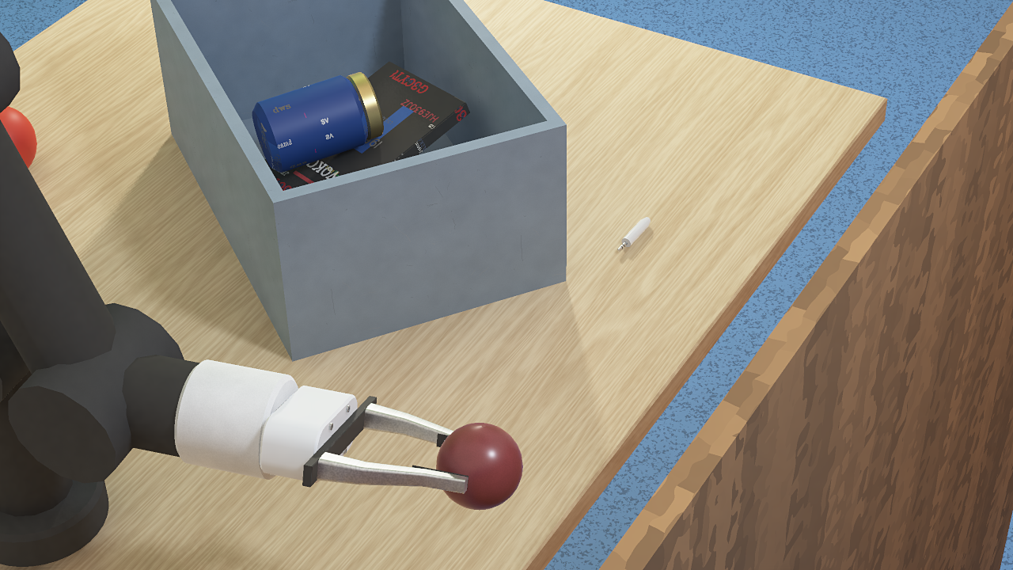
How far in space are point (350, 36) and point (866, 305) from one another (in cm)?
81.2

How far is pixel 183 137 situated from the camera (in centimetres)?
182.2

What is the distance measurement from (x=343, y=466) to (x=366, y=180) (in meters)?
0.395

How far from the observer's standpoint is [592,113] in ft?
6.221

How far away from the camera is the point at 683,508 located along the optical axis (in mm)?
1012

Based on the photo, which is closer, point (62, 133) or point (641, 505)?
point (62, 133)

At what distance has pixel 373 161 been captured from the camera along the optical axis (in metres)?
1.690

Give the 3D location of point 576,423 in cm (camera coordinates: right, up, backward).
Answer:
(5.8, -11.4, -154.4)

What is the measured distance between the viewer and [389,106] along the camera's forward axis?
174.0 centimetres

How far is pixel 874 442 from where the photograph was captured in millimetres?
1382

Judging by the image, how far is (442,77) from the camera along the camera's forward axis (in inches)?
71.88

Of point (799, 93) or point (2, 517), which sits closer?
point (2, 517)

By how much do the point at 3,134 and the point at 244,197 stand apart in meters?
0.400

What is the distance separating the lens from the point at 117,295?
1.685 m

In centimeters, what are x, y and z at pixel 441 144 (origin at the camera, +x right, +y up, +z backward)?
(-6.5, 13.9, -185.4)

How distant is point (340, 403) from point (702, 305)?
0.503m

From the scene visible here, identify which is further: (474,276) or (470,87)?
(470,87)
